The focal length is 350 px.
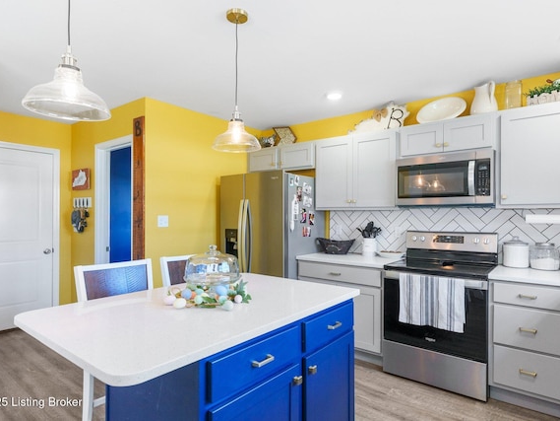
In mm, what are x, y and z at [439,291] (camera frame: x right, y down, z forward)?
(1157, 585, 2532)

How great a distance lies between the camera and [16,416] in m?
2.26

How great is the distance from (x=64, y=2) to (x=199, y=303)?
1690mm

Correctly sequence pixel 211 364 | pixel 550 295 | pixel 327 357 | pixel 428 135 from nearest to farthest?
pixel 211 364 → pixel 327 357 → pixel 550 295 → pixel 428 135

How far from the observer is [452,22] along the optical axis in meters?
1.99

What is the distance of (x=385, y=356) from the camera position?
284cm

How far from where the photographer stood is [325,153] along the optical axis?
3644mm

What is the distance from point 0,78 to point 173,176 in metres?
1.54

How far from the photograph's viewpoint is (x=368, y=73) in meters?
2.72

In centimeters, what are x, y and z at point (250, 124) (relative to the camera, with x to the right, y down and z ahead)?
(-35, -103, 423)

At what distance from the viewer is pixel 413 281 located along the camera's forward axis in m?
2.65

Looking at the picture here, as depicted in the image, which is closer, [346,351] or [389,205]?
[346,351]

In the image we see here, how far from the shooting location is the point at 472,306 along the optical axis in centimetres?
243

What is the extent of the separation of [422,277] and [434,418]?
91 centimetres

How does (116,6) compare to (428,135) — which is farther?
(428,135)

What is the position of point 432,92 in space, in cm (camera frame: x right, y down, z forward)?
(135, -104, 309)

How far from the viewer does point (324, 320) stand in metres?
1.65

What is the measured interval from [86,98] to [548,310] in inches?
111

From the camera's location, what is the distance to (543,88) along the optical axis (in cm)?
253

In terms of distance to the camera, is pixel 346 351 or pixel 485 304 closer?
pixel 346 351

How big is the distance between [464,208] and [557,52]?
129cm

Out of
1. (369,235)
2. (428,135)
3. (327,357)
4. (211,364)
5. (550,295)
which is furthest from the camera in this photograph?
(369,235)

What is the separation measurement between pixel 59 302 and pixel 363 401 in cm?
374
